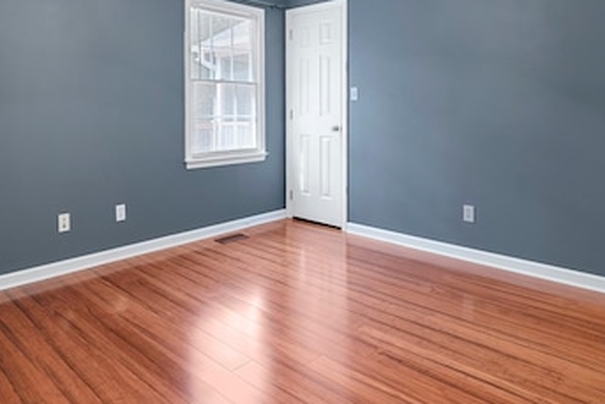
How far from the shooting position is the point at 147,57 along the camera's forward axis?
3.40 m

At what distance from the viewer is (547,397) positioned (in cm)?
203

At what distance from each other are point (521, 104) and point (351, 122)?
1447 millimetres

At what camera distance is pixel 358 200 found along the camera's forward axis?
4295mm

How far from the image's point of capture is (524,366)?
2251 millimetres

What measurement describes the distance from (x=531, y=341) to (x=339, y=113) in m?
2.52

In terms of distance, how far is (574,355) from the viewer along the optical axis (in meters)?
2.36

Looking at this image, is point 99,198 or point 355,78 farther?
point 355,78

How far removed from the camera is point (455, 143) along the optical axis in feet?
11.9

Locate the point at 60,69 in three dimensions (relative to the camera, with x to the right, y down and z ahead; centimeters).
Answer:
(-174, -95, 291)

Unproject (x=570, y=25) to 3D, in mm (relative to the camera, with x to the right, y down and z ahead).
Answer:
(1770, -1200, 3017)

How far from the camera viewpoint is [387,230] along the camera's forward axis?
13.6ft

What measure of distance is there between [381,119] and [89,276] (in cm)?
273

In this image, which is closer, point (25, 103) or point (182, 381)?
point (182, 381)

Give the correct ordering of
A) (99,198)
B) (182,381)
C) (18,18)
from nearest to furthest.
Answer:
(182,381) < (18,18) < (99,198)

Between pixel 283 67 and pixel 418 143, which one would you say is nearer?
pixel 418 143

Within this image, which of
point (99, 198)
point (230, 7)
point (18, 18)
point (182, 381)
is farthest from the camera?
point (230, 7)

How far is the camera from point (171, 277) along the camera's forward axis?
3.15 meters

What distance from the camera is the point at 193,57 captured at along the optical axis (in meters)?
3.75

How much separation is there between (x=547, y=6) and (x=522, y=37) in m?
0.25

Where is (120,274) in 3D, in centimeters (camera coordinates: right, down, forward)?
(-133, 50, 318)

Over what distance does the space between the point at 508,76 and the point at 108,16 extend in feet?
9.94

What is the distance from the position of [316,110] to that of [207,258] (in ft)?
6.21
